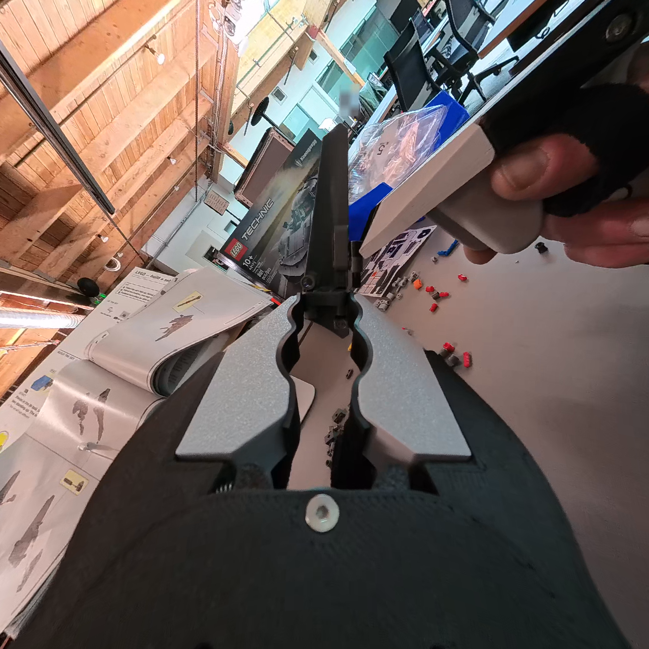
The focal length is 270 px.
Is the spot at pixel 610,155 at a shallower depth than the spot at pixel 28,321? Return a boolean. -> True
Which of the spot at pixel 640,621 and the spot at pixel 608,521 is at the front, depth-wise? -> spot at pixel 640,621
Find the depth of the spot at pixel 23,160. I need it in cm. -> 304.6
